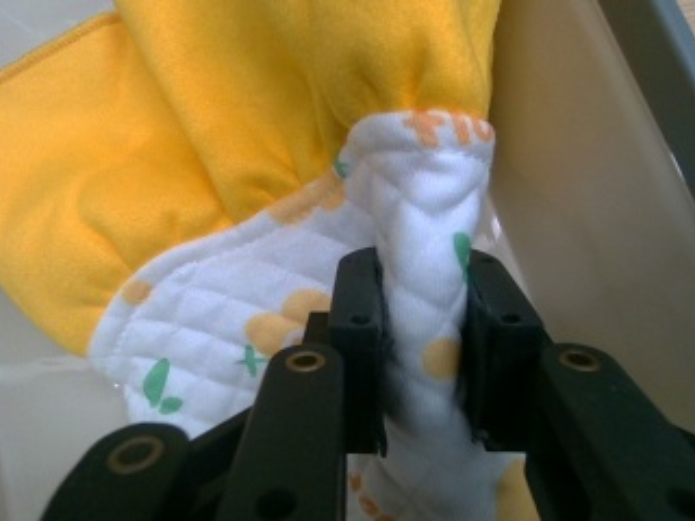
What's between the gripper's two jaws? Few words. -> a fold of white patterned cloth
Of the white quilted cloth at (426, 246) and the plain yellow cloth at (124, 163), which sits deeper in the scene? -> The plain yellow cloth
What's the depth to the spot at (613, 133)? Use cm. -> 9.9 centimetres
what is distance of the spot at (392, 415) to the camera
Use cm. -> 8.4 centimetres
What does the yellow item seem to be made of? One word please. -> Fabric
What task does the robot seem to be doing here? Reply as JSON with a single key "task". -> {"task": "gripping a cloth item in a bin"}
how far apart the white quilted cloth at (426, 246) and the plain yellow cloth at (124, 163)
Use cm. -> 9.9 centimetres
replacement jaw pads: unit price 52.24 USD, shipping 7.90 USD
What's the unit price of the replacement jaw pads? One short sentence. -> The unit price is 52.24 USD.
